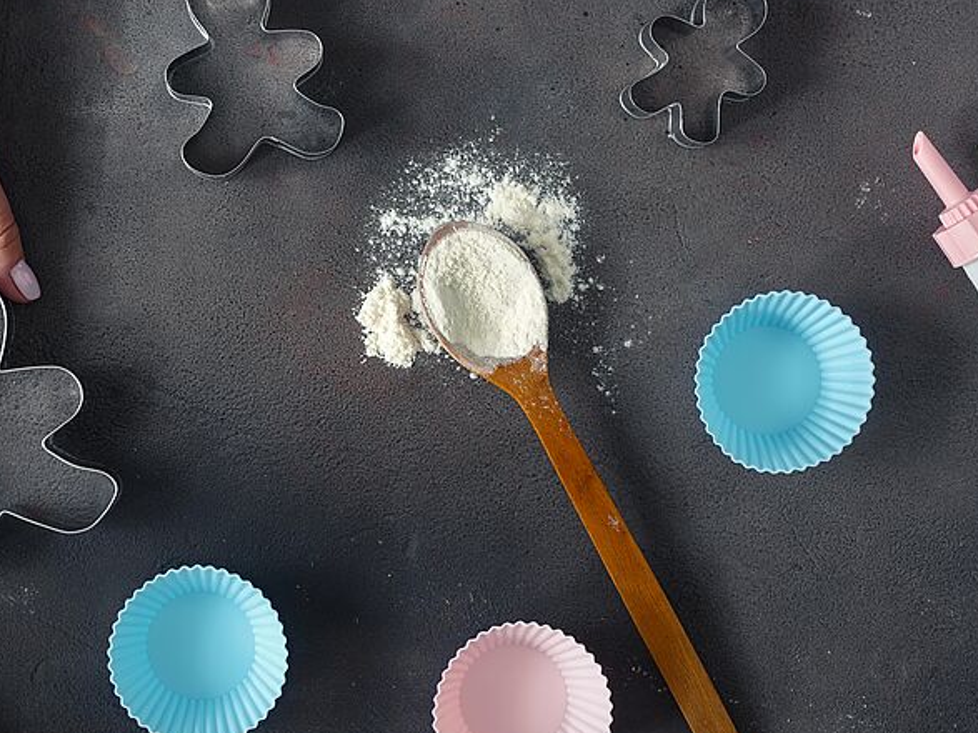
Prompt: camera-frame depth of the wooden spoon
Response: 23.5 inches

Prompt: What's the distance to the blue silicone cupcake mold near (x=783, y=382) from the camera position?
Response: 23.7 inches

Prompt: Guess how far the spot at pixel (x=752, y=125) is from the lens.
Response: 24.3 inches

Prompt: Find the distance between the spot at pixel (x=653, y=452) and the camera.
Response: 24.2 inches

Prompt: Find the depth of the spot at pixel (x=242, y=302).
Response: 24.4 inches

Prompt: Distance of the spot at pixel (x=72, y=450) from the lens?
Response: 24.4 inches

